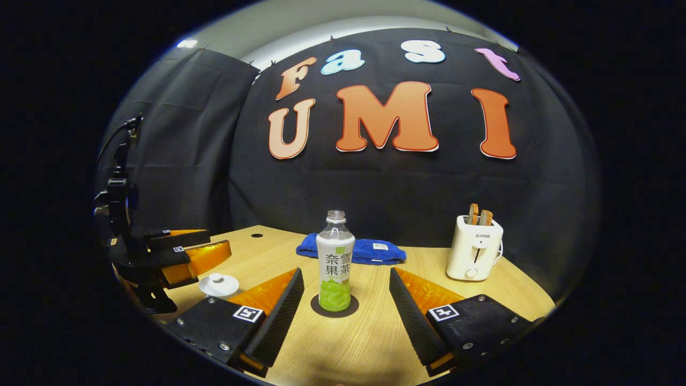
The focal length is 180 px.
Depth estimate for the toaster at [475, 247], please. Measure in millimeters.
Around 260 mm.
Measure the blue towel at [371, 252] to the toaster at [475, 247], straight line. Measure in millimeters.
Straight line: 279 mm.
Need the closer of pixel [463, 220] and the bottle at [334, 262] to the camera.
Should be the bottle at [334, 262].
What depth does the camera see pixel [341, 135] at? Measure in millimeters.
I'd estimate 572 mm.
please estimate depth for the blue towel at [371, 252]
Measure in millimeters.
The depth is 456 mm.
